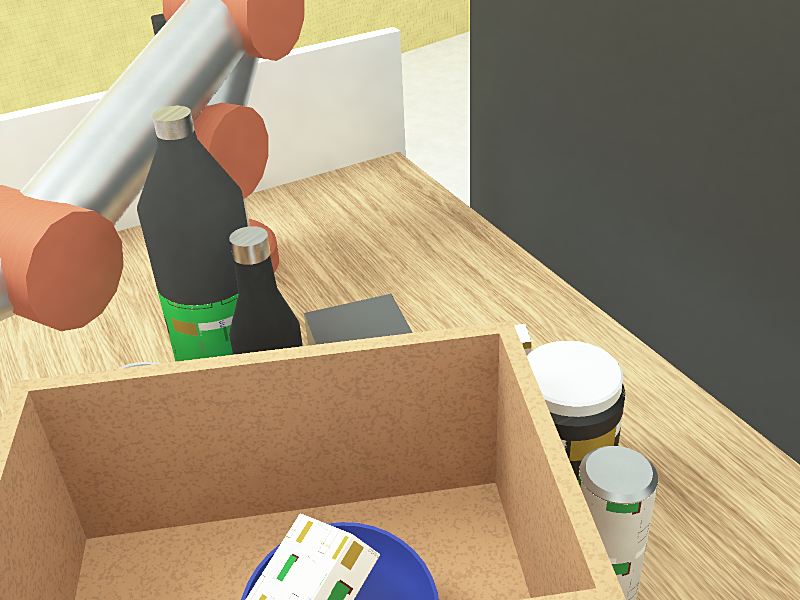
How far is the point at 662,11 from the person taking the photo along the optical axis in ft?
3.073

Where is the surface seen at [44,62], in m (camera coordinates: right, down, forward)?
(-1.236, -0.826, 3.026)

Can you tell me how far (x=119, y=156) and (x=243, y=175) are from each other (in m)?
0.188

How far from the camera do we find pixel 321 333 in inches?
33.63

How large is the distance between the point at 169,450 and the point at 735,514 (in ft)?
1.542

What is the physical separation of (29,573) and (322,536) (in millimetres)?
203

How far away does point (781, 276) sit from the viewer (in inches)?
35.65

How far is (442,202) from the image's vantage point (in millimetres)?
1182

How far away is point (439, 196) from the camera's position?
1.196m

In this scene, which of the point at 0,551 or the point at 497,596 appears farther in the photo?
the point at 497,596

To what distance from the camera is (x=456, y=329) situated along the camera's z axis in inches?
26.59

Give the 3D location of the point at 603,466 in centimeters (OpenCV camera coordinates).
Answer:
(14.1, 11.5, 60.1)

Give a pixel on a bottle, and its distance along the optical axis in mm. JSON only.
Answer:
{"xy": [191, 237], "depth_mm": 705}

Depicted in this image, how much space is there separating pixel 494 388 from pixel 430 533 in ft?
0.443

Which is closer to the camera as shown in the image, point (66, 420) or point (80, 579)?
point (66, 420)

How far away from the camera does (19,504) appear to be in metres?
0.596

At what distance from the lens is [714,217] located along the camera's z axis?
3.165ft

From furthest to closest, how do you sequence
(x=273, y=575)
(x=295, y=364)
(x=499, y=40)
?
(x=499, y=40)
(x=295, y=364)
(x=273, y=575)
